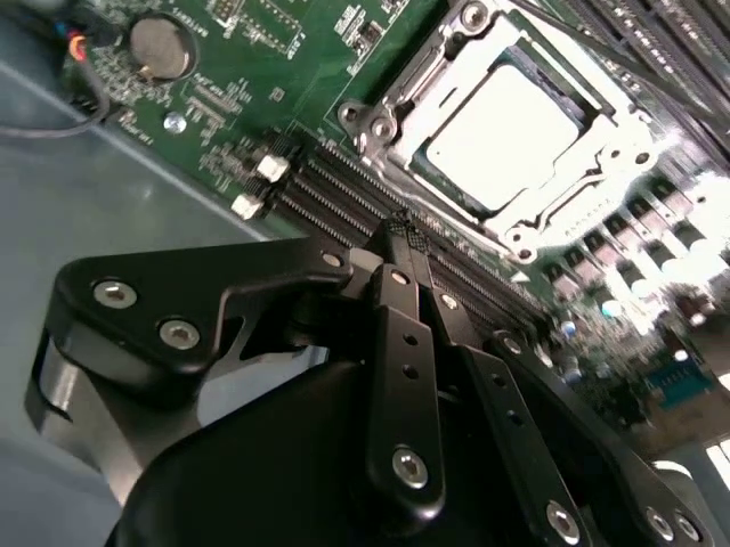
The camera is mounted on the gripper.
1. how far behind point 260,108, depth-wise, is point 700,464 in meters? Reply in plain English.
The additional distance from the camera to point 700,464, beyond point 260,108, is 0.028 m.
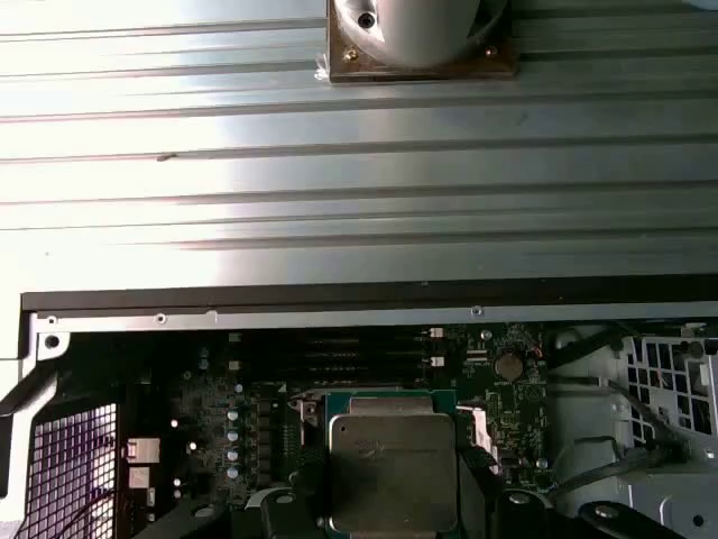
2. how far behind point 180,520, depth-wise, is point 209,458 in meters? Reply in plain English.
The additional distance from the camera to point 209,458, beyond point 180,520, is 0.237 m.
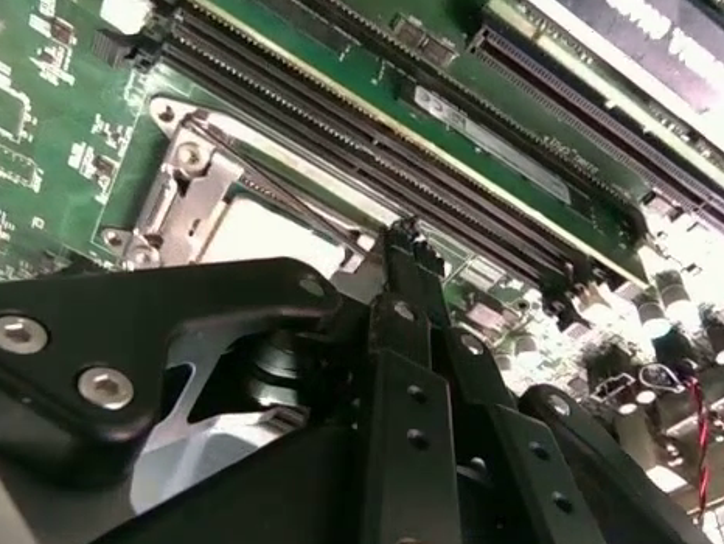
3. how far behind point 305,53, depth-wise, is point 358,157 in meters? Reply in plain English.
The additional distance from the camera to point 358,157, beyond point 305,53, is 0.042 m.
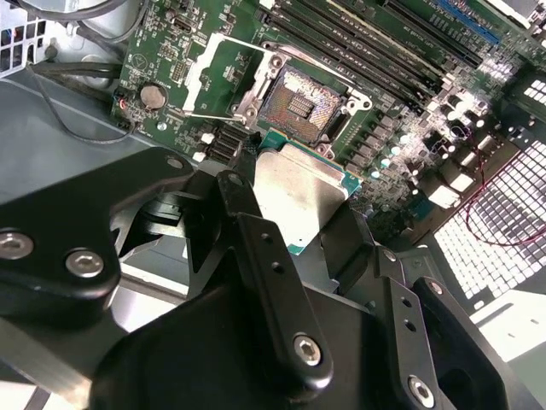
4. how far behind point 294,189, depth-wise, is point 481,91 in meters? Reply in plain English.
The additional distance from the camera to point 481,91, beyond point 294,189, is 0.133 m.
